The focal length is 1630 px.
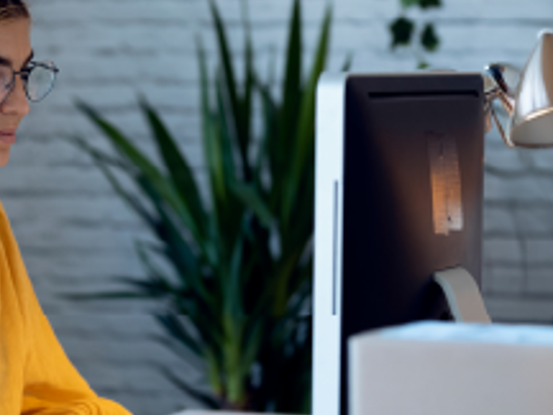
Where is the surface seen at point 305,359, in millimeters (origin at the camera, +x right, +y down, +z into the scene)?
(60, 314, 3354)

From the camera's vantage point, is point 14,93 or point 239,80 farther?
point 239,80

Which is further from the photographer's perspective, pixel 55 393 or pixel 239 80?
pixel 239 80

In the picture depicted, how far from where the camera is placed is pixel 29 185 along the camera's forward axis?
3.90 m

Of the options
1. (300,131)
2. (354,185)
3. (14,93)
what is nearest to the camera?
(354,185)

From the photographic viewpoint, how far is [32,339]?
71.4 inches

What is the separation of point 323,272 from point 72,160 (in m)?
2.68

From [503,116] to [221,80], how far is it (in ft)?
6.66

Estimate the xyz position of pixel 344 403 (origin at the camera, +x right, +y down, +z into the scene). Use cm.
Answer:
(5, 15, 128)

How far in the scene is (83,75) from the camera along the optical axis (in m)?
3.84

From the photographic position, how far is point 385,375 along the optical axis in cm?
102

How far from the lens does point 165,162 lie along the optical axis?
3.51 m

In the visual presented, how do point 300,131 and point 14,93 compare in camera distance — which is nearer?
point 14,93

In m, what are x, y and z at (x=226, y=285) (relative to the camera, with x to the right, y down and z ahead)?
(-0.10, 0.16, 3.30)

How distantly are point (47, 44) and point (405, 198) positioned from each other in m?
2.64

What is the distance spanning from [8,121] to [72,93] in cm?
222

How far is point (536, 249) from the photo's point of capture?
3680 mm

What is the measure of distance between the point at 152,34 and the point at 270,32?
279 millimetres

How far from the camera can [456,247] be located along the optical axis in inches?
55.2

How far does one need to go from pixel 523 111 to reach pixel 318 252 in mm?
217

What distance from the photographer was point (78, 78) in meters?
3.85

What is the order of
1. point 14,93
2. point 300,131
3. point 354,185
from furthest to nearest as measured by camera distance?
point 300,131, point 14,93, point 354,185

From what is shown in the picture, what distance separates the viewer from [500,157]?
12.1 feet
